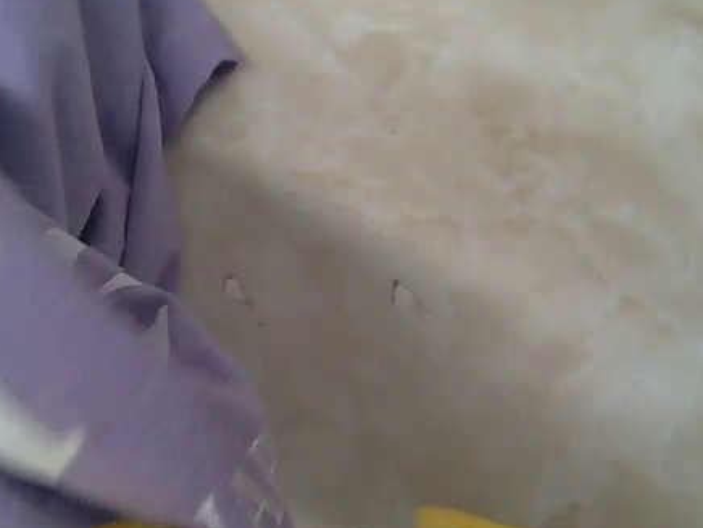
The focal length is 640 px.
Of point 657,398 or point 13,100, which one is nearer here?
point 13,100

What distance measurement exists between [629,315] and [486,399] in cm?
5.2

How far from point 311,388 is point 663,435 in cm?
10.0

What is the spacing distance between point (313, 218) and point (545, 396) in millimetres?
87

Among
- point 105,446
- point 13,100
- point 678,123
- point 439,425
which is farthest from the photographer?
point 678,123

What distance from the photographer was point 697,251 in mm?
206

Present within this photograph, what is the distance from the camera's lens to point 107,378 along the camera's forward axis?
0.238 feet

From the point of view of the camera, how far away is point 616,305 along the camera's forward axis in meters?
0.20

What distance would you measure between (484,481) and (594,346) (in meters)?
0.05

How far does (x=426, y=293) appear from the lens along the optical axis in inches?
7.66

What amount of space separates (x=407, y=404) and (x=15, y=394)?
12.6 centimetres

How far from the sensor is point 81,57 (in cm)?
15.8

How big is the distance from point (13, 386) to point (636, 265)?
18.4 cm

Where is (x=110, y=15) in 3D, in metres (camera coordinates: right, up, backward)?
(-0.072, 0.074, -0.186)

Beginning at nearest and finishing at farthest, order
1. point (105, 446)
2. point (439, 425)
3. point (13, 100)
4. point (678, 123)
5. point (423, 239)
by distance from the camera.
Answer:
point (105, 446), point (13, 100), point (439, 425), point (423, 239), point (678, 123)

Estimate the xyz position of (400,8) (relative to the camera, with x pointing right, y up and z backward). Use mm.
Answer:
(17, 92, -237)

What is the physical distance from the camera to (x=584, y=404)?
0.18 metres

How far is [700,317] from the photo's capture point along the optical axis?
0.647ft

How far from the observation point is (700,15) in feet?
0.79

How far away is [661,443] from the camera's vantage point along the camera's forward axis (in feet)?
0.60

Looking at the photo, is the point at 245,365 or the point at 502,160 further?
the point at 502,160

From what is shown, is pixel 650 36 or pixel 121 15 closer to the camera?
pixel 121 15

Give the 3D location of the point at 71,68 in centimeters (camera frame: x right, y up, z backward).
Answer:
(-6.9, 4.8, -15.4)
